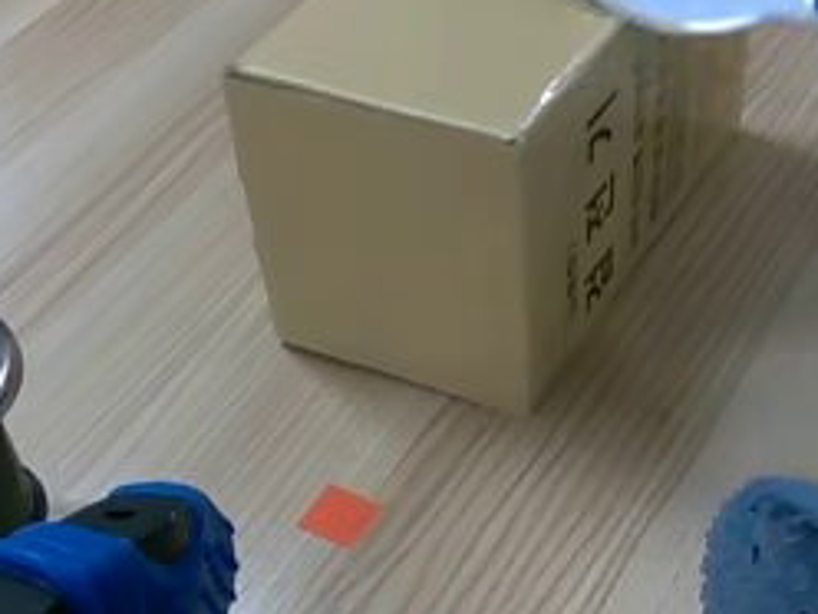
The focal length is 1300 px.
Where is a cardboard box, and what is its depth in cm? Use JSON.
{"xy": [470, 153], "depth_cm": 34.2}
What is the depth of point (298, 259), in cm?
41.1
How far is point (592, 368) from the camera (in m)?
0.417
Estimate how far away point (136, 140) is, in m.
0.552
